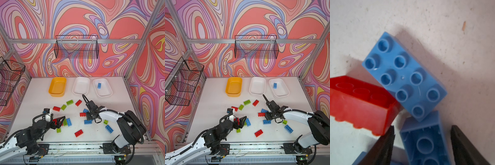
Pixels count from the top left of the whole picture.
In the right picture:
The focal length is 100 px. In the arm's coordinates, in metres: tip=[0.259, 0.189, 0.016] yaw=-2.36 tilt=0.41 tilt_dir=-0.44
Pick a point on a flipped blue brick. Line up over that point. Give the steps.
Flipped blue brick: at (424, 141)
Where the gripper would land: (419, 131)
Gap right in the image ≈ 0.006 m
Gap up in the image ≈ -0.001 m
Image right, in the arm's axes = (cos(yaw), sin(yaw)) = (cos(-2.36), sin(-2.36)) = (-0.710, -0.704)
Image up, in the arm's axes = (-sin(yaw), cos(yaw)) = (0.704, -0.710)
Move = gap right × image right + gap up × image up = 0.006 × (-0.710, -0.704) + (-0.001) × (0.704, -0.710) = (-0.005, -0.004) m
Target = tip + move = (0.259, 0.189) + (-0.005, -0.004) = (0.254, 0.185) m
Length of the move = √((-0.005)² + (-0.004)²) = 0.006 m
Lined up already (within 0.02 m)? 0.006 < 0.02, so yes
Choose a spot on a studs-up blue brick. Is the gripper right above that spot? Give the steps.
Studs-up blue brick: at (403, 76)
Where the gripper would land: (419, 131)
Gap right in the image ≈ -0.010 m
Gap up in the image ≈ 0.048 m
Image right, in the arm's axes = (cos(yaw), sin(yaw)) = (cos(-2.36), sin(-2.36)) = (-0.710, -0.704)
Image up, in the arm's axes = (-sin(yaw), cos(yaw)) = (0.704, -0.710)
Move = gap right × image right + gap up × image up = -0.010 × (-0.710, -0.704) + 0.048 × (0.704, -0.710) = (0.041, -0.027) m
Target = tip + move = (0.259, 0.189) + (0.041, -0.027) = (0.300, 0.162) m
Length of the move = √(0.041² + (-0.027)²) = 0.049 m
Lined up (within 0.02 m)? 0.049 ≥ 0.02, so no
